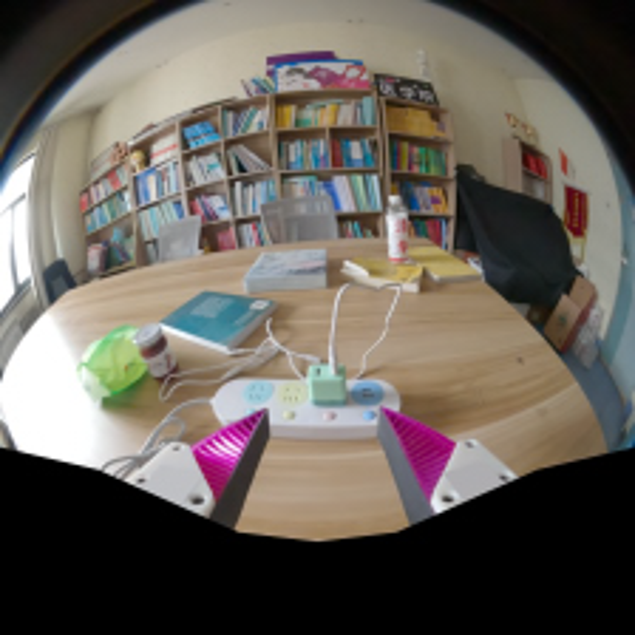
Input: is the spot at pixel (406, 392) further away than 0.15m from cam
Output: Yes.
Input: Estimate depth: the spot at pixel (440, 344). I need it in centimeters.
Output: 39.3cm.
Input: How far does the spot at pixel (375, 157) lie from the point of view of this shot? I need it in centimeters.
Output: 157.6cm.
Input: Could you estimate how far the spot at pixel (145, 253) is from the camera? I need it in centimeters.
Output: 188.0cm.
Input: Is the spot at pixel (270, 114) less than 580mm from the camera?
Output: No.
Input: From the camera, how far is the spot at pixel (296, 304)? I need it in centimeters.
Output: 54.8cm.
